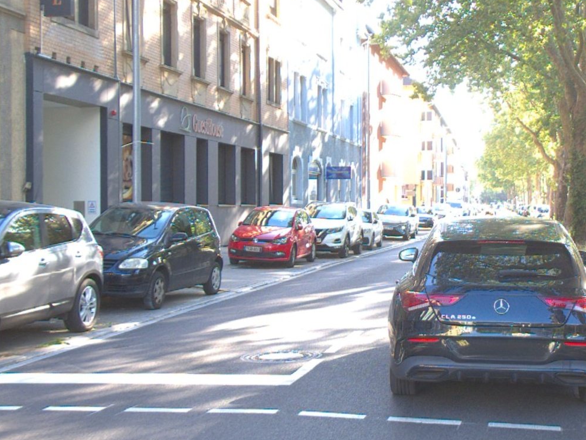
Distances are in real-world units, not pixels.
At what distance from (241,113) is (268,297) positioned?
18626 millimetres

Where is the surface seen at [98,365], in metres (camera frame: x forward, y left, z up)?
(9.83, 1.96, -1.40)

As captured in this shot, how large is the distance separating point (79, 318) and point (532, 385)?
6.87m

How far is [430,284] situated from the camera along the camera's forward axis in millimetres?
6869

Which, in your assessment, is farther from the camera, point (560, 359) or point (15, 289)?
point (15, 289)

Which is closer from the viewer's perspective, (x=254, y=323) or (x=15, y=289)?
(x=15, y=289)

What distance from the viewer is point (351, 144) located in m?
55.8

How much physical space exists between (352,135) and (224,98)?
24.9 m

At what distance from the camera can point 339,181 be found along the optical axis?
51825 millimetres

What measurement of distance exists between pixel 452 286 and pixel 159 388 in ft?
9.97

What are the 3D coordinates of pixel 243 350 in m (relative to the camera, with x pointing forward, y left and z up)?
(10.45, 0.53, -1.35)

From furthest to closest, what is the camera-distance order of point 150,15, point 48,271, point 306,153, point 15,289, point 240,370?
point 306,153 → point 150,15 → point 48,271 → point 15,289 → point 240,370

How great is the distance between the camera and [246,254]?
78.7ft

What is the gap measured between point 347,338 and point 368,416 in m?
3.97

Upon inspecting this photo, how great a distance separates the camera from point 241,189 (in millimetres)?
35915

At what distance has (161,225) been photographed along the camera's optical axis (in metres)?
17.5

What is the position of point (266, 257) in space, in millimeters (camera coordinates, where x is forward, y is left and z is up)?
(23658, 652, -886)

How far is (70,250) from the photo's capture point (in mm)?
11959

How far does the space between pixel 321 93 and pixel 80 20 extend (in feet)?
84.9

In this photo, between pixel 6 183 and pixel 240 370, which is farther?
pixel 6 183

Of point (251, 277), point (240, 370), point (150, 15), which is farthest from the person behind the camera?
point (150, 15)

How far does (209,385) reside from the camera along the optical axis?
333 inches

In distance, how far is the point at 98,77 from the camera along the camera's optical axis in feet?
74.4
